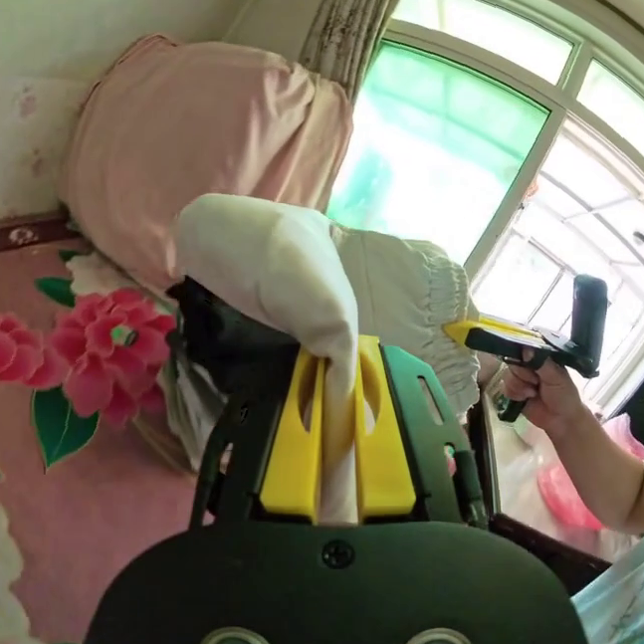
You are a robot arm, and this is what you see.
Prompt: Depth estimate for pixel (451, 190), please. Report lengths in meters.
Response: approximately 1.125 meters

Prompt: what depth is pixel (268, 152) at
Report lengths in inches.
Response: approximately 32.6 inches

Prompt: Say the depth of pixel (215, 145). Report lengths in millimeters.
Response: approximately 733 millimeters

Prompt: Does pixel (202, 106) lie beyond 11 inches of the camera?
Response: yes

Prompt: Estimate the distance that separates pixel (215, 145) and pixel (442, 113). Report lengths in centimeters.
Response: approximately 95.1 centimeters

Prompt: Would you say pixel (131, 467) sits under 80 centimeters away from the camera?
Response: yes

